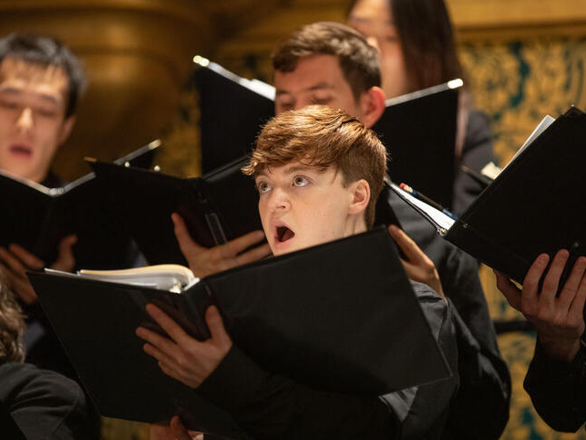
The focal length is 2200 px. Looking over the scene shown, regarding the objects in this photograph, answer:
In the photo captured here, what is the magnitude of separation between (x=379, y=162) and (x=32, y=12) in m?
3.57

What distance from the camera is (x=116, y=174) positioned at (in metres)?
4.42

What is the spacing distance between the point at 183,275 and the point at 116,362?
0.77ft

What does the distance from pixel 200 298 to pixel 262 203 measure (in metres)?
0.44

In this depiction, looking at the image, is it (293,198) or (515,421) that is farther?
(515,421)

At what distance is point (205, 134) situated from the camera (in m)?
4.94

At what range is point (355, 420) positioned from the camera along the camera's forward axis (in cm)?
327

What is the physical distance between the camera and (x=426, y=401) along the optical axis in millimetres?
3453

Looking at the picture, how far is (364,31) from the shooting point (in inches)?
228

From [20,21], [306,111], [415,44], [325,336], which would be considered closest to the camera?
[325,336]

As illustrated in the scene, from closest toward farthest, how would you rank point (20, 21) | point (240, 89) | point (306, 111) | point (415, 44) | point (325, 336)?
point (325, 336), point (306, 111), point (240, 89), point (415, 44), point (20, 21)

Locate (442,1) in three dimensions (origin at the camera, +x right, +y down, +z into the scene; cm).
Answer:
(39, -58, 580)

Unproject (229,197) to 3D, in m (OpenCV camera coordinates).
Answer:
(-0.12, -0.04, 4.16)

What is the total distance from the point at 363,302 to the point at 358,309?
0.02 meters

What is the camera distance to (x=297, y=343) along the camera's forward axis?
3.22 meters

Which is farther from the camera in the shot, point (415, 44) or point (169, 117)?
point (169, 117)

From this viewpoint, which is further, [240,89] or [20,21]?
[20,21]

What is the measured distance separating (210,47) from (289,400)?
434 cm

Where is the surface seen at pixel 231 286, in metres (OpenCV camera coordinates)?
(-0.09, 0.09, 3.12)

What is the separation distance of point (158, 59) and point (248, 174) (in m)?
3.10

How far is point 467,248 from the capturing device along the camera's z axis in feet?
11.8

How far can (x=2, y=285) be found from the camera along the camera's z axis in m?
4.79

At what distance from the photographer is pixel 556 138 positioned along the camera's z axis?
11.5 ft
